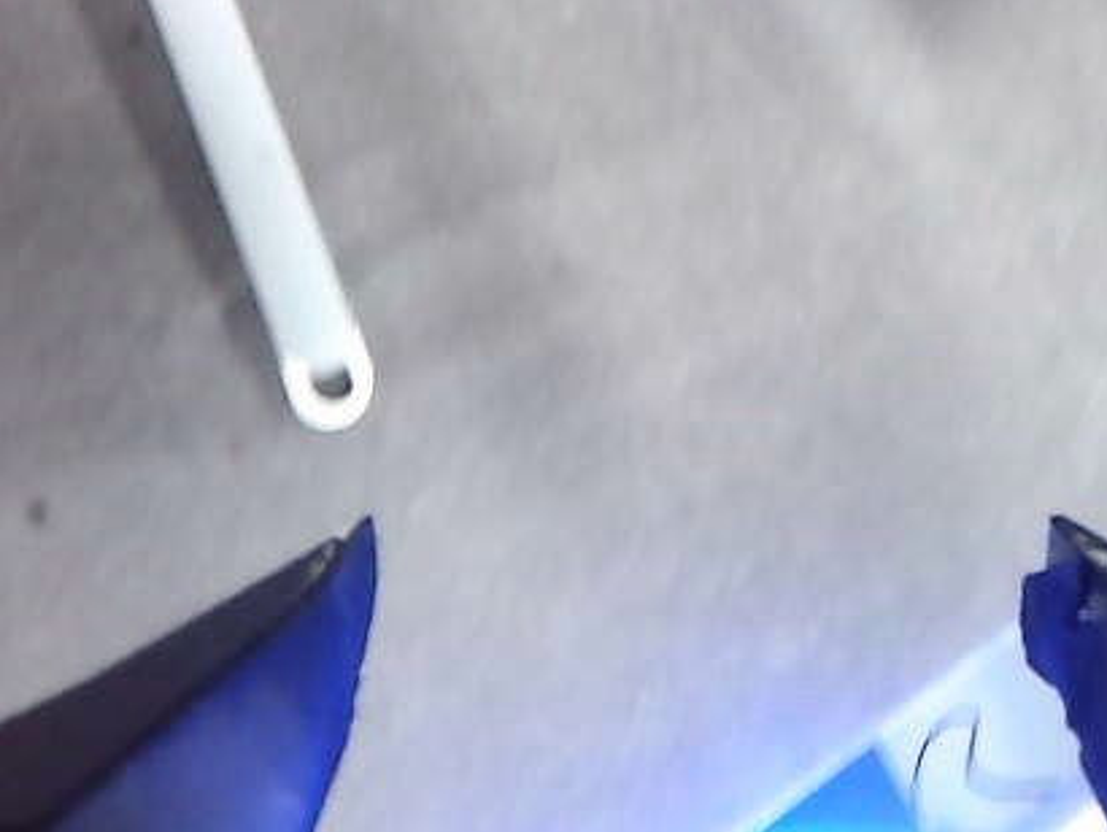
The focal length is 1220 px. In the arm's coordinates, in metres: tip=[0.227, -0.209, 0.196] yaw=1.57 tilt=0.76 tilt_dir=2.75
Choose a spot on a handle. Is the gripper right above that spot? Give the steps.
Handle: pixel (319, 341)
Going straight down, the gripper lands at: (452, 660)
Offset right in the image: about -0.038 m
Offset up in the image: about 0.074 m
Image right, in the arm's axes = (cos(yaw), sin(yaw)) = (cos(1.57), sin(1.57)) = (0.001, 1.000)
Image up, in the arm's axes = (-sin(yaw), cos(yaw)) = (-1.000, 0.001)
Move = offset right * image right + offset up * image up = -0.038 * (0.001, 1.000) + 0.074 * (-1.000, 0.001) = (-0.074, -0.038) m
New position = tip + move = (0.227, -0.209) + (-0.074, -0.038) = (0.153, -0.247) m
Distance to move = sqrt((-0.074)^2 + (-0.038)^2) = 0.083 m
Lined up (within 0.02 m)? 0.083 >= 0.02, so no
